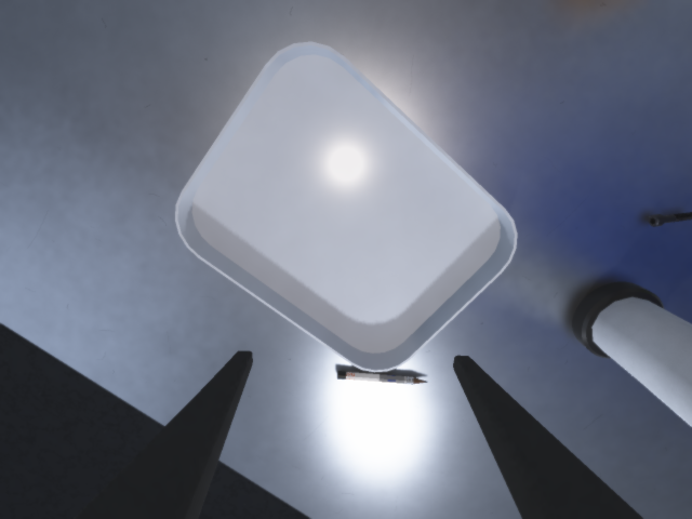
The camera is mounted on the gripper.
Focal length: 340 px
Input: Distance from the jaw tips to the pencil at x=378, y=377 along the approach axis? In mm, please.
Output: About 211 mm.
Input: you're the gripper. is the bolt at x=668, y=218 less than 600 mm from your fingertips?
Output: Yes.
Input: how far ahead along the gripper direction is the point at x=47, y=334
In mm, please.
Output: Close to 227 mm.
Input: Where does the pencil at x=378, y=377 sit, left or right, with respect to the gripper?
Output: Going by the photo, right.
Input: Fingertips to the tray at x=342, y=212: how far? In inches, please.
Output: I estimate 8.7 in.
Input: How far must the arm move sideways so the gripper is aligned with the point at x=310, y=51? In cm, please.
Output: Maybe 2.9 cm left.
